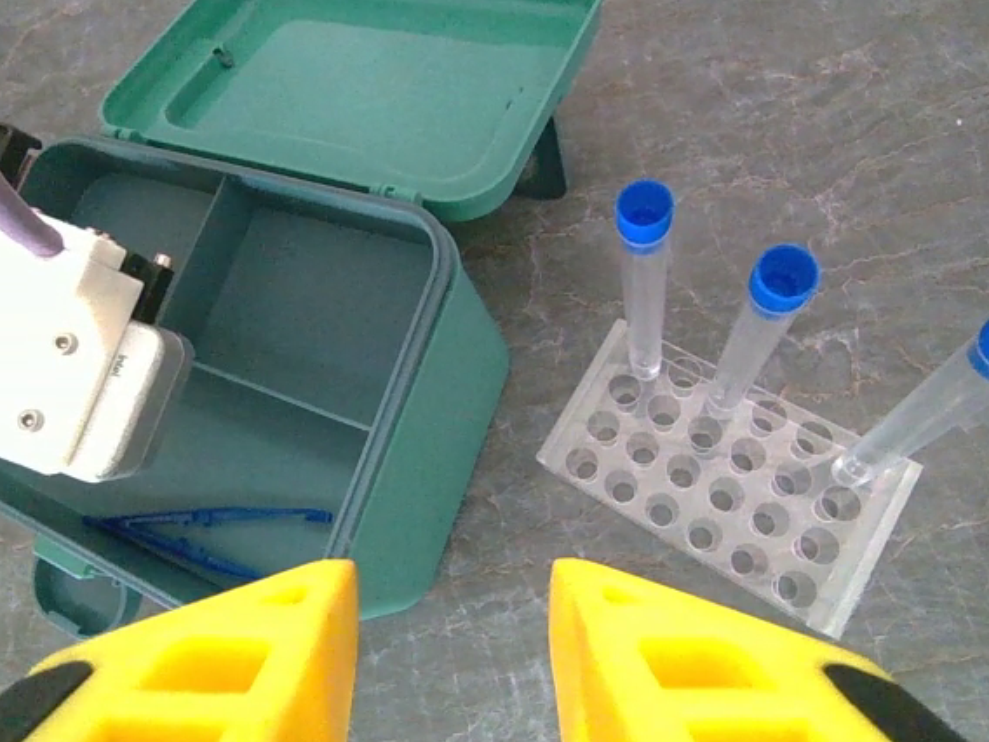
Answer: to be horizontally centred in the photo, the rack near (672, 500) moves left.
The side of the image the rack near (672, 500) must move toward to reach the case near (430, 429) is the left.
